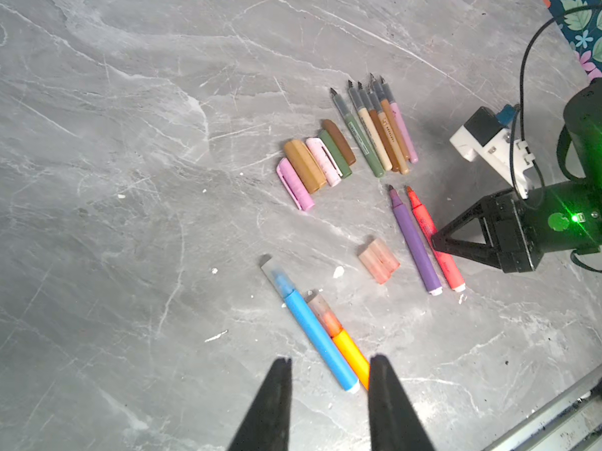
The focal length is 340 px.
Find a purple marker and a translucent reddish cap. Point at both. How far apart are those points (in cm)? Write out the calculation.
Purple marker: at (414, 241), depth ≈ 37.5 cm
Translucent reddish cap: at (377, 258), depth ≈ 35.2 cm
Offset in the image plane ≈ 4.6 cm
Depth offset = 37.5 - 35.2 = 2.3 cm
Distance = √(offset in the image plane² + depth offset²) = √(4.6² + 2.3²) = 5.1 cm
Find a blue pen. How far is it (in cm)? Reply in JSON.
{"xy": [277, 275], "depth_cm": 31.8}
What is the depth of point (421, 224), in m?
0.392
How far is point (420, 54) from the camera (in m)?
0.516
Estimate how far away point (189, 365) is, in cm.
27.5
